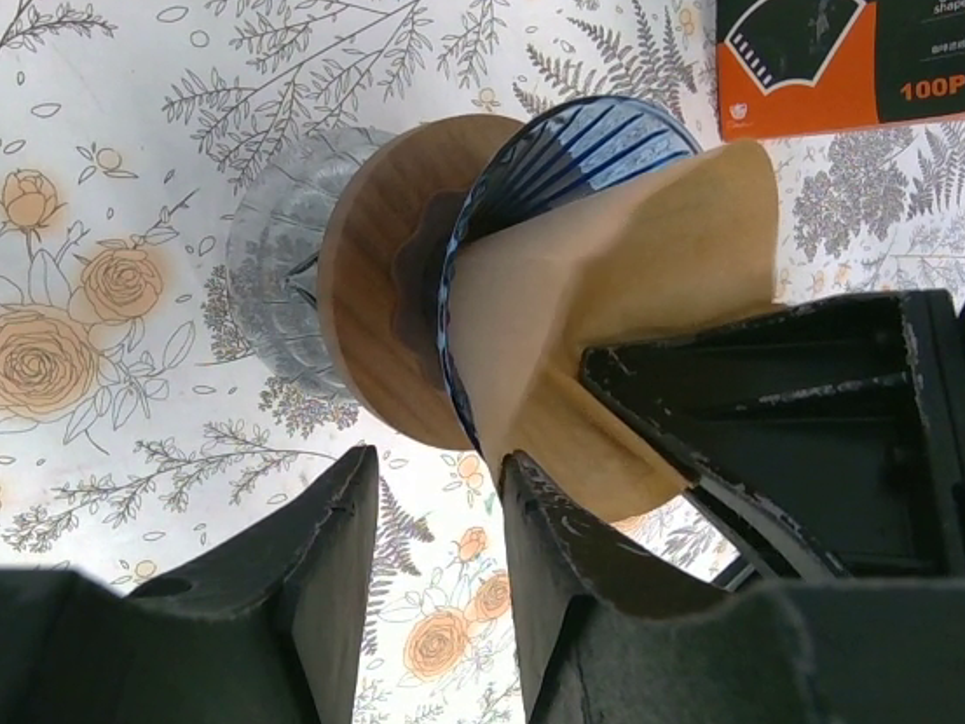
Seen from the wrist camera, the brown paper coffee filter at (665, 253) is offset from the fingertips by 0.059 meters to the right.
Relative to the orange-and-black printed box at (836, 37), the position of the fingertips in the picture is lower.
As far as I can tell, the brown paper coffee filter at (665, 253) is 0.177 meters from the camera.
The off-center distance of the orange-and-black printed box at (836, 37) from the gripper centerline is 0.190 meters to the right.
